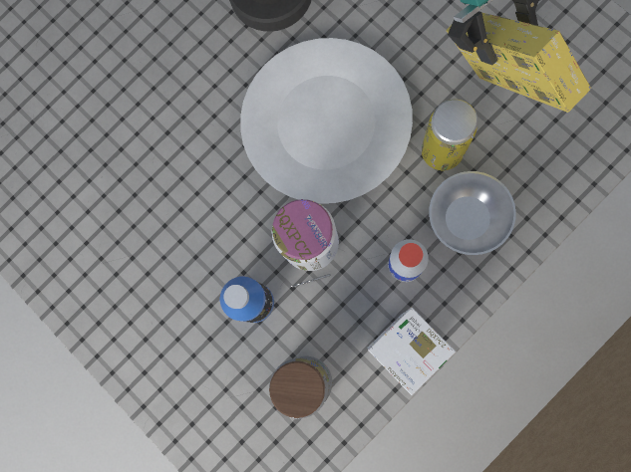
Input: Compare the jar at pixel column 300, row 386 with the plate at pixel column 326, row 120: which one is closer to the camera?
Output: The jar.
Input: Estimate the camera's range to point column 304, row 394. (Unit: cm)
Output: 75.2 cm.
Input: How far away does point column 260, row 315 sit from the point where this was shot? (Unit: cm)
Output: 83.8 cm.
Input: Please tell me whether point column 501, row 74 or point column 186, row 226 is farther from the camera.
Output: Point column 186, row 226.
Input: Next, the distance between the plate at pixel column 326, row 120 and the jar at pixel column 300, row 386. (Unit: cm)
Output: 40.4 cm.
